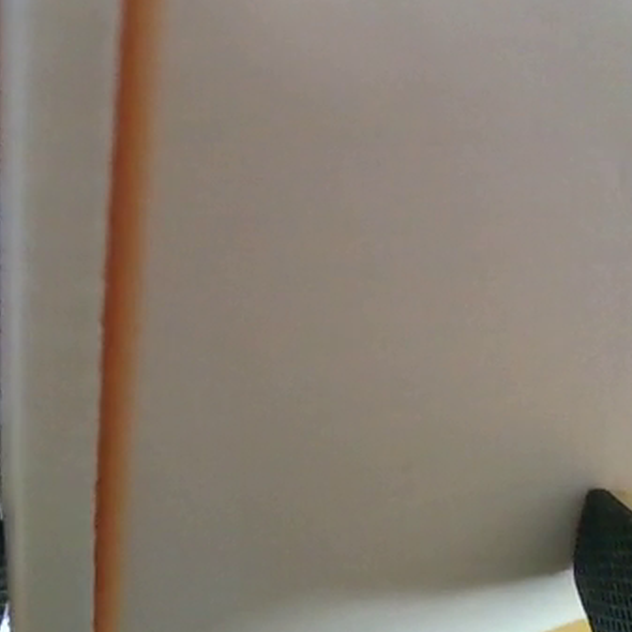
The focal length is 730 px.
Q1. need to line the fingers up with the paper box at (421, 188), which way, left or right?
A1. right

